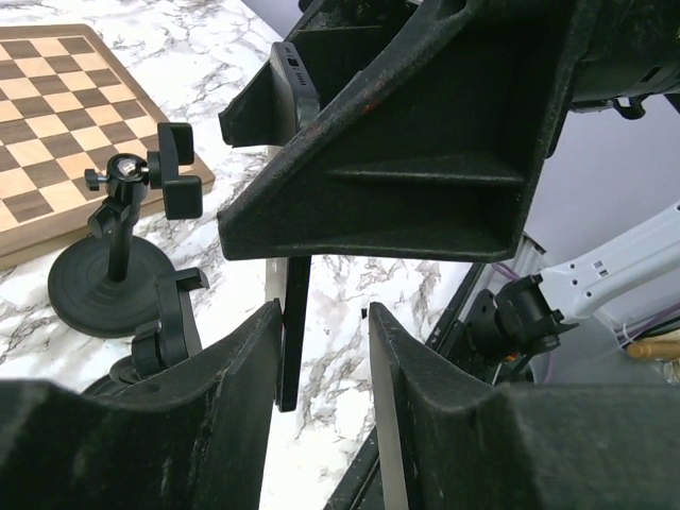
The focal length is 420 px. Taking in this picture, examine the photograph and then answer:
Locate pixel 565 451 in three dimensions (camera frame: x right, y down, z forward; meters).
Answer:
(0.017, 0.014, 0.031)

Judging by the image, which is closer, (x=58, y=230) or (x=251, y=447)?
(x=251, y=447)

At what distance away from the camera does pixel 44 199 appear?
40.0cm

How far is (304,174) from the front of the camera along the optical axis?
10.2 centimetres

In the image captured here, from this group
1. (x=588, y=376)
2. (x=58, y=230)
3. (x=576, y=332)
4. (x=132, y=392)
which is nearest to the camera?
(x=132, y=392)

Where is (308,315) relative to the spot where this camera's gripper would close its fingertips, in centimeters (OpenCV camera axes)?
(-3.4, 4.7, 34.7)

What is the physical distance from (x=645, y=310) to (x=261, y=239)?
0.847m

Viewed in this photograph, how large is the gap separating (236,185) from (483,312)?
405mm

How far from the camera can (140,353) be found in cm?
19.6

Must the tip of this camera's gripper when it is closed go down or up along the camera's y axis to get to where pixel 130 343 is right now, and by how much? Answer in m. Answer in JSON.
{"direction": "down", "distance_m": 0.060}

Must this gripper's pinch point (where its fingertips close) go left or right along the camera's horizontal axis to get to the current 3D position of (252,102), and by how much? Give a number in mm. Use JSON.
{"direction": "left", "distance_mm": 29}

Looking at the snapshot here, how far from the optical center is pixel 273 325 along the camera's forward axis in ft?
0.431

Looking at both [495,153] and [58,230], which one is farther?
[58,230]

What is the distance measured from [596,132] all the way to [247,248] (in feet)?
2.314

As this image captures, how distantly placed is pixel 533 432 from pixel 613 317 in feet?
2.935

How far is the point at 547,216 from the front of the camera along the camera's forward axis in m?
0.756

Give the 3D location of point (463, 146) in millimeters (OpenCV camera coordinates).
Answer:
(31, -29, 105)

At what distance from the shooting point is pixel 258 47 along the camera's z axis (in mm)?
741

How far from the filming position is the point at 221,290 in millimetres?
462

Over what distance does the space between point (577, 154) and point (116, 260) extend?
2.238 ft

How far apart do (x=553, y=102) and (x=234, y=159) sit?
0.533 meters

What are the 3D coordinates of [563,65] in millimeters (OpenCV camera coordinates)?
(45, -39, 83)

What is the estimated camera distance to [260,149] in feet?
1.989

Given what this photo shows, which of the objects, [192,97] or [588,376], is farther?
[588,376]

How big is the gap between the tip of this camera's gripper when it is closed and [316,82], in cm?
9.1

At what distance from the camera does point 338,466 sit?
16.48 inches

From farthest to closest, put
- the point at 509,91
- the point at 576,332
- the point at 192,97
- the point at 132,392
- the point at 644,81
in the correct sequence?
the point at 576,332, the point at 192,97, the point at 644,81, the point at 509,91, the point at 132,392
